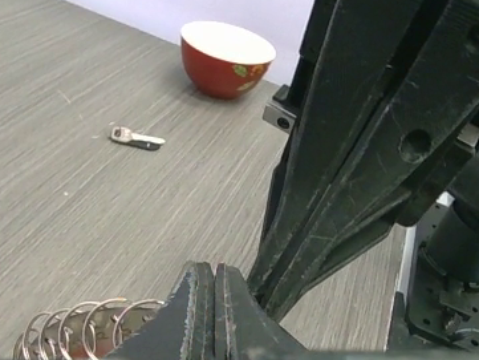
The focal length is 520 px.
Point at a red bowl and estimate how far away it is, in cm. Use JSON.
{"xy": [219, 68], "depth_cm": 58.8}
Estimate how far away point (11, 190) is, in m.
0.429
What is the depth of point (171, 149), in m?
0.530
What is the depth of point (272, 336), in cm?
9.2
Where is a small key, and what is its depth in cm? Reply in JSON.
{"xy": [122, 134], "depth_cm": 52.3}
